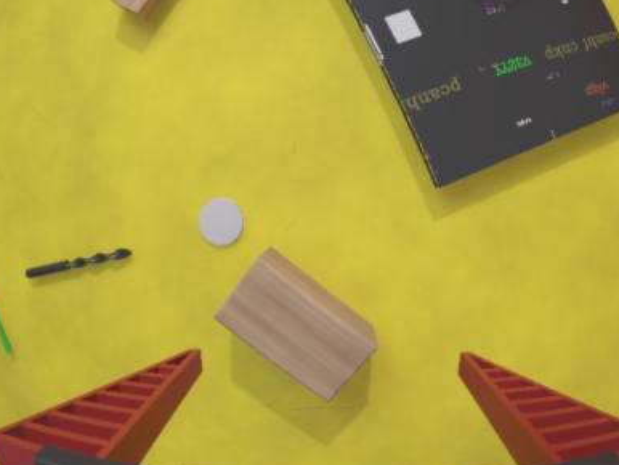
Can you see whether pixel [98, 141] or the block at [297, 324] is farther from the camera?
pixel [98, 141]
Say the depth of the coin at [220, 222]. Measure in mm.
~206 mm
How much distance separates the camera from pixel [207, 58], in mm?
~199 mm
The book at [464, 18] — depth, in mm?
~175 mm
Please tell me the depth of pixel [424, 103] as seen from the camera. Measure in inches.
~7.1 in
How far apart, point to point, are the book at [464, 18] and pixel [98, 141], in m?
~0.209 m
